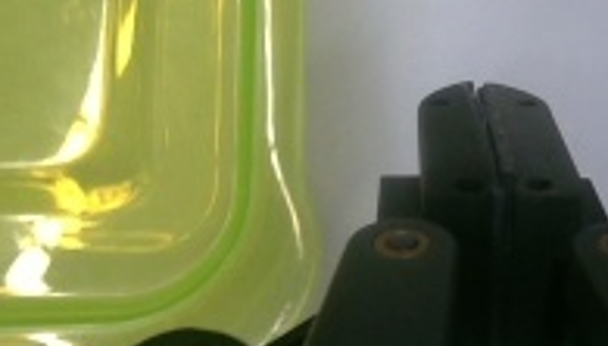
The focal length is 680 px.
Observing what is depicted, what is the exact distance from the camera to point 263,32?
14.5 cm

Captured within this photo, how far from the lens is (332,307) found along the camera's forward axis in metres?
0.069

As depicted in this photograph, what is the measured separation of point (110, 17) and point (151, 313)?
61 mm

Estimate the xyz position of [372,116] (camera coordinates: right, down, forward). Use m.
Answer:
(0.015, -0.012, 0.142)

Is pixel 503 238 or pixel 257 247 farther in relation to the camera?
pixel 257 247

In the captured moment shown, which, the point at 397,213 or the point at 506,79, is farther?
the point at 506,79

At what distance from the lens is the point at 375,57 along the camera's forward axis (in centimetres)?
14.4

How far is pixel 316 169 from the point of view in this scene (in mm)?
140

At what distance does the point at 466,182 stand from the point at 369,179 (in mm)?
54

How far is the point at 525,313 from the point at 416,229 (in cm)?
1.8

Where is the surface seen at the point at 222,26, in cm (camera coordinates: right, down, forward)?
(-1.6, -3.0, 14.5)

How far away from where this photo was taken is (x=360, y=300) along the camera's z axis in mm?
69

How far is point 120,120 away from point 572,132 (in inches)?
3.72

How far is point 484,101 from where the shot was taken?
11.3cm

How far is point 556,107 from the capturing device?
142 millimetres

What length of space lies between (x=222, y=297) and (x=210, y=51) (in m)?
0.052

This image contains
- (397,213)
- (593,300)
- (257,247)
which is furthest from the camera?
(257,247)

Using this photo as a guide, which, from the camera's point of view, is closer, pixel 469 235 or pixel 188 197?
pixel 469 235

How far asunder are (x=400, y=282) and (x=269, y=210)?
70mm

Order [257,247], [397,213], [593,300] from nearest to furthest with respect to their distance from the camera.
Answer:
1. [593,300]
2. [397,213]
3. [257,247]

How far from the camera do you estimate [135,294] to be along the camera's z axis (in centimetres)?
13.0

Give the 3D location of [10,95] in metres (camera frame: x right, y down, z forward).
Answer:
(-0.055, -0.015, 0.143)

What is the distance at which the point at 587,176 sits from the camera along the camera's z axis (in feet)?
0.459
